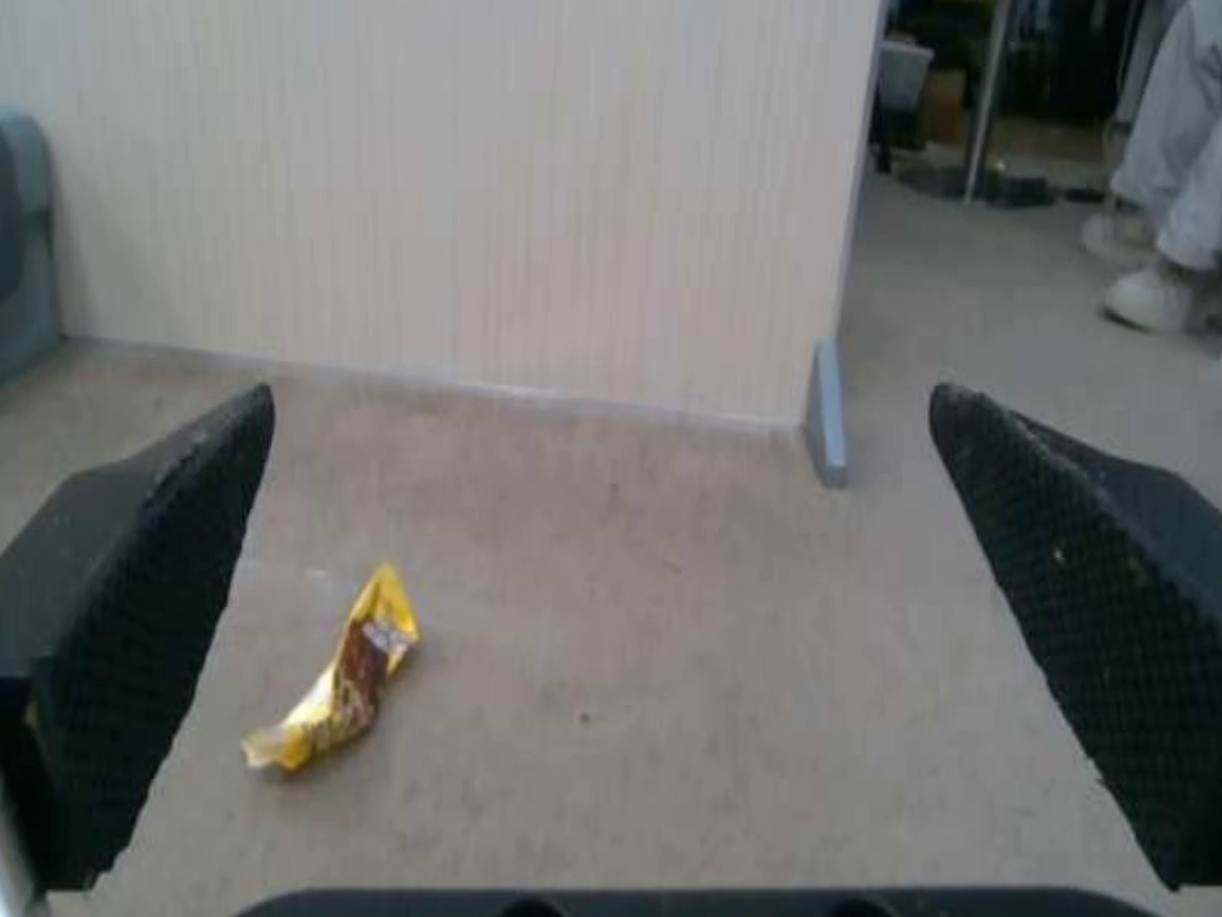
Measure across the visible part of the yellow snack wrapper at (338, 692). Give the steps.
Physical size: about 18.6 cm
Edges: (278, 770), (411, 599)
Size in the image = sqrt((411 - 278)^2 + (770 - 599)^2) = 217 px
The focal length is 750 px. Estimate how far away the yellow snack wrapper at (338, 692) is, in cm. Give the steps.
Distance = focal length * physical size / size in the image = 750 * 18.6 / 217 = 64.3 cm
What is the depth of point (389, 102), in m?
1.064
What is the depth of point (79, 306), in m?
1.250
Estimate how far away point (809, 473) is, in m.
1.029
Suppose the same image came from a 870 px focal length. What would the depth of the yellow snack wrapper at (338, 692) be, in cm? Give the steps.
Distance = focal length * physical size / size in the image = 870 * 18.6 / 217 = 74.6 cm
